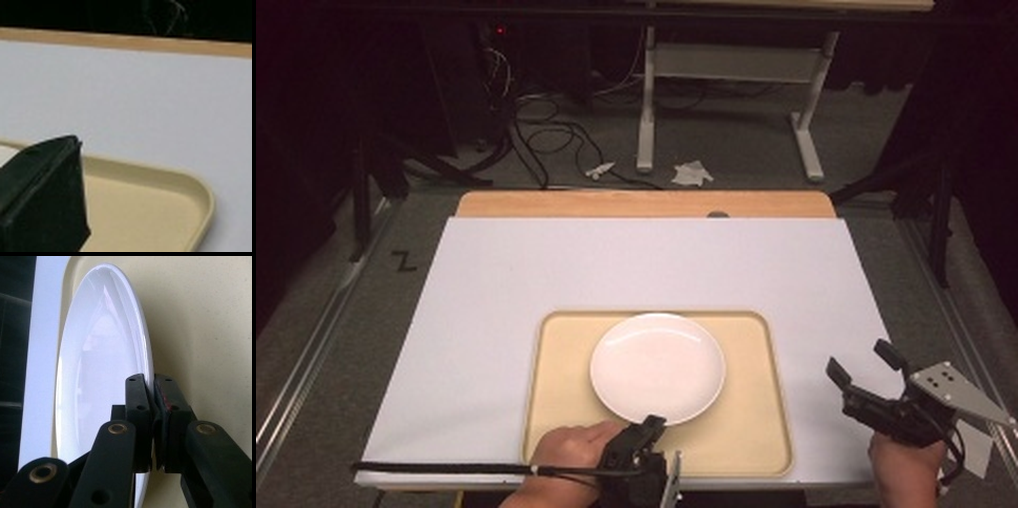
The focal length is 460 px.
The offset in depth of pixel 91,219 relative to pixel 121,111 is -127 mm.
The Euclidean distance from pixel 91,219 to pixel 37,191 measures 216 mm.
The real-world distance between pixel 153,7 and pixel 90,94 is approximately 1459 mm.
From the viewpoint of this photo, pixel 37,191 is 80 mm away.
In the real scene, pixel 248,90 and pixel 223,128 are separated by 71 mm, point to point.
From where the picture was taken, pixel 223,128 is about 363 mm away.
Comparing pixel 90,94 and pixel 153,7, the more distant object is pixel 153,7.
